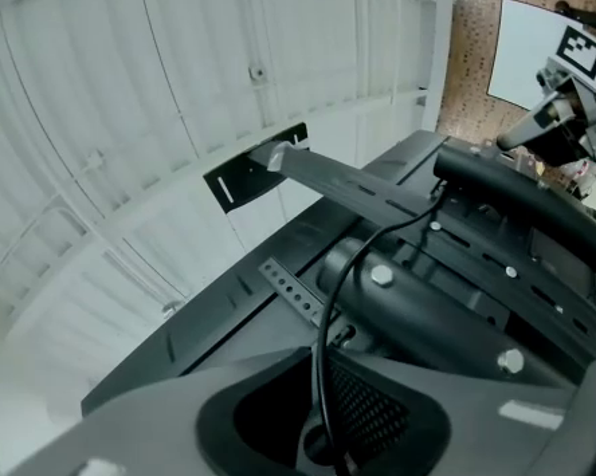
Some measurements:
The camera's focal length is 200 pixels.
Q: Now determine: the mount bracket at 346,181 or the spot at 346,128, which is farther from the camera?
A: The spot at 346,128 is farther.
Q: What's the z-distance of the spot at 253,191 from the camera? (Unit: millimetres)
A: It's roughly 452 millimetres from the lens.
Q: Give me the range from the camera to the spot at 489,325. (Unit: millimetres)
A: Estimated at 83 millimetres.
Q: Distance of the spot at 408,162 from the lens? (Unit: millimetres)
A: Around 424 millimetres.
Q: Need depth of the spot at 462,184 from the camera. (Unit: millimetres)
A: Somewhere near 202 millimetres.
Q: So is the spot at 313,77 further from the camera than 3000 millimetres, would you say? Write 1 for yes and 0 for no.
A: 0
Q: Estimate depth: the spot at 141,223. (Unit: millimetres)
A: The camera is 1132 millimetres from the spot at 141,223.
